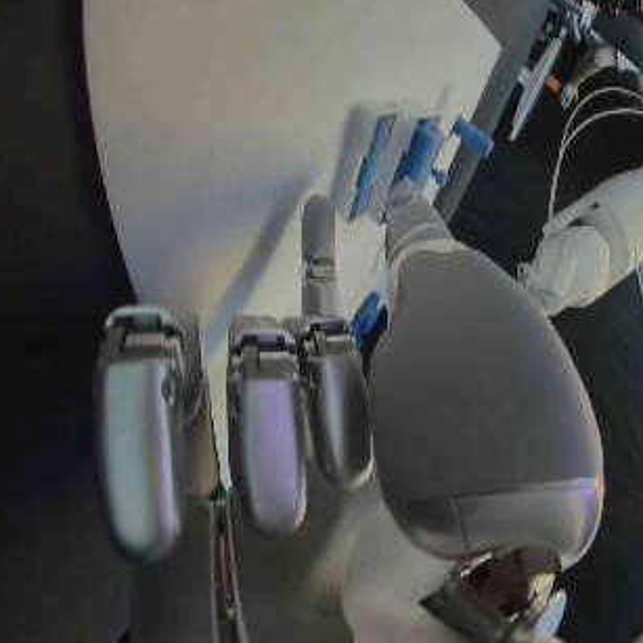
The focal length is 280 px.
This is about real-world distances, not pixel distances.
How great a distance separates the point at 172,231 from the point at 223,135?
1.24 inches

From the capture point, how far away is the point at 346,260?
22.9 cm

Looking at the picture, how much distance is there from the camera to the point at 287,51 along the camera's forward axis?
8.0cm

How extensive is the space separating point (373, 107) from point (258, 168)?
2.92 inches

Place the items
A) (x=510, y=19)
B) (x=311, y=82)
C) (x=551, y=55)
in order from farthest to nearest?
(x=551, y=55), (x=510, y=19), (x=311, y=82)

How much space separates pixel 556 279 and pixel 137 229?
0.423 m

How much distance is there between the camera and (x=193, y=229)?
0.098 metres

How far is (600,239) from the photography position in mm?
245

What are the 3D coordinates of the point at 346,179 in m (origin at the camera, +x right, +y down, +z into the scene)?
(0.013, -0.066, 0.155)

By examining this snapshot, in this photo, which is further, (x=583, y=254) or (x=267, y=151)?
(x=583, y=254)

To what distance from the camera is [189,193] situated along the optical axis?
8.8 centimetres

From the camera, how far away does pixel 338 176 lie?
14.8cm

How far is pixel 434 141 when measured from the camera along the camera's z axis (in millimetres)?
149

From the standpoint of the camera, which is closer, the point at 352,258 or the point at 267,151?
the point at 267,151

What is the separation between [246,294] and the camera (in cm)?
14.5

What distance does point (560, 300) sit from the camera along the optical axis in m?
0.285

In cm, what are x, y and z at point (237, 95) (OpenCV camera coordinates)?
(-2.9, -5.7, 7.8)

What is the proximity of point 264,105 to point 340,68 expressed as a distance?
0.039 metres

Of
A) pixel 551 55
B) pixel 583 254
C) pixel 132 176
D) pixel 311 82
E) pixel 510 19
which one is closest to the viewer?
pixel 132 176

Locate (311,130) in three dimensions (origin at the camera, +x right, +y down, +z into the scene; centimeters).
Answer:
(-0.6, -6.6, 11.2)

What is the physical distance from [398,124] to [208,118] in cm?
10.7

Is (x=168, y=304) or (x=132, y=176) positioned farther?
(x=168, y=304)

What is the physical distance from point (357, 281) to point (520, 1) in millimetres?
347
